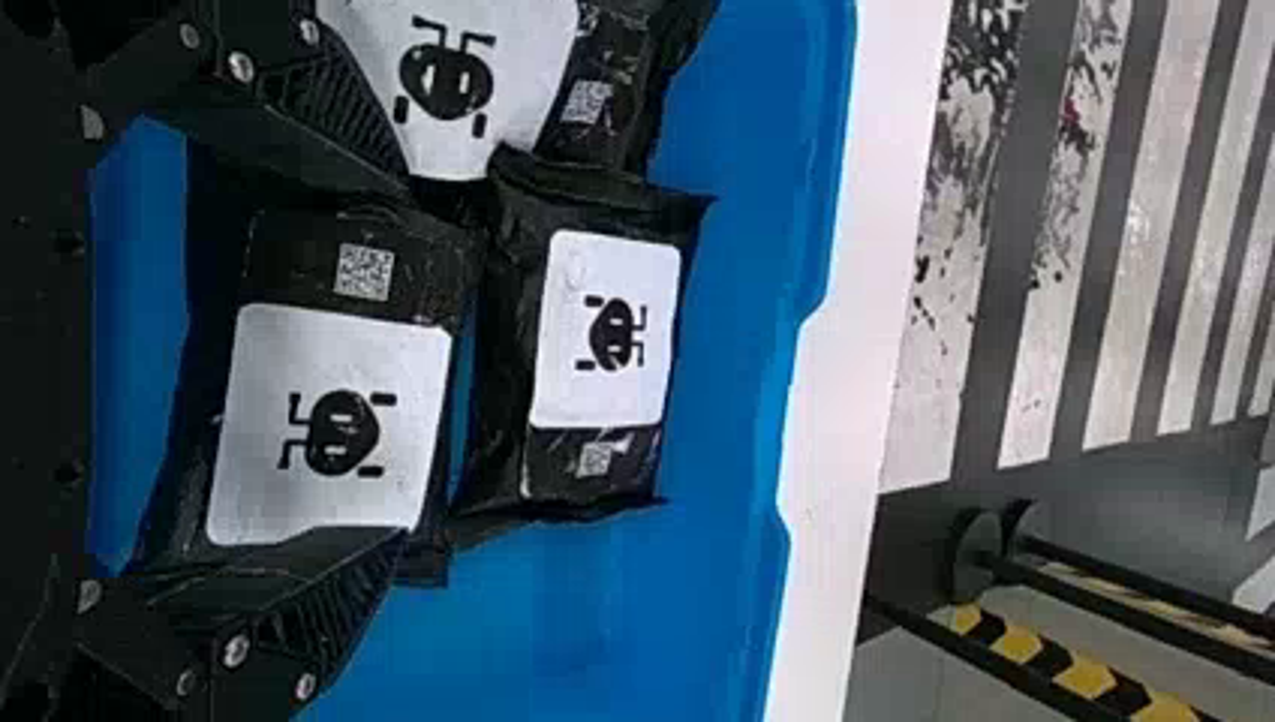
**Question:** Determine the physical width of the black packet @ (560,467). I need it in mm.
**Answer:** 73 millimeters

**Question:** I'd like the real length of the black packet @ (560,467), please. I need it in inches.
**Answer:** 4.8 inches

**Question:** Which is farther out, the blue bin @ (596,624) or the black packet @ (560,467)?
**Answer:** the blue bin

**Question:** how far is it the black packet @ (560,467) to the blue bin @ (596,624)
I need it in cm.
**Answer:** 9.7 centimeters

